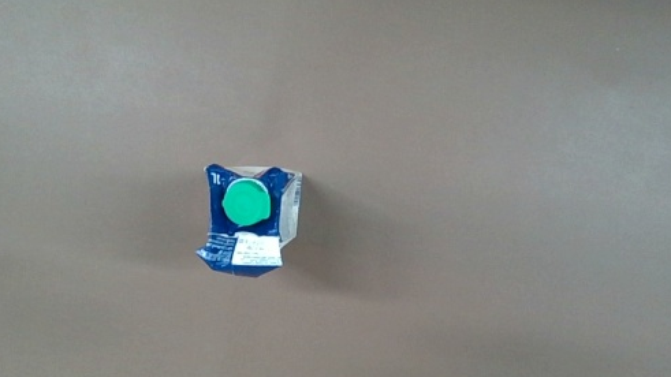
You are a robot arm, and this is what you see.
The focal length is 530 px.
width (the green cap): 33mm.
